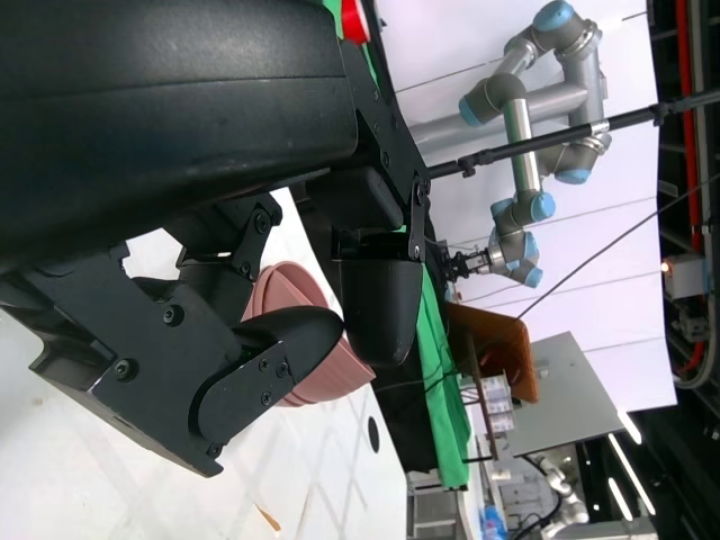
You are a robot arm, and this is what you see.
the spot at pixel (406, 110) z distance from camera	2.02m
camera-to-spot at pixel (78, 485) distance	0.22m
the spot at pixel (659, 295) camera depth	2.22m
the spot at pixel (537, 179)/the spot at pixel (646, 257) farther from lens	the spot at pixel (646, 257)
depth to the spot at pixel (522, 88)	1.31m
